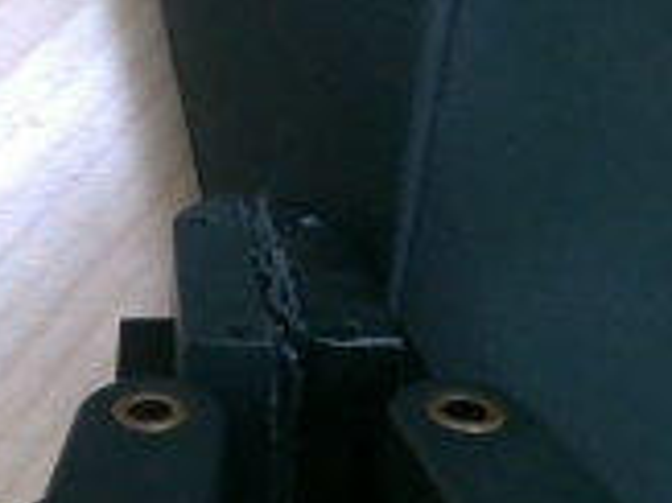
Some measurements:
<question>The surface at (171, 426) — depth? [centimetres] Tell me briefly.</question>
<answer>Roughly 7.1 centimetres.</answer>
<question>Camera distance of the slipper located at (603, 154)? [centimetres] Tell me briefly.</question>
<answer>Close to 14.8 centimetres.</answer>
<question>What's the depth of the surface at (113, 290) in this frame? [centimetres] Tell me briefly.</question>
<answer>12.3 centimetres, roughly.</answer>
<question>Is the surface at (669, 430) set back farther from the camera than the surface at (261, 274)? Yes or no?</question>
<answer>yes</answer>
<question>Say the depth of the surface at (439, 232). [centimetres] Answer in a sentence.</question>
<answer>The depth is 12.8 centimetres.</answer>
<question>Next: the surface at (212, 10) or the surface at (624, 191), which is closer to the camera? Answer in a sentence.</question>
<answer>It's the surface at (212, 10).</answer>
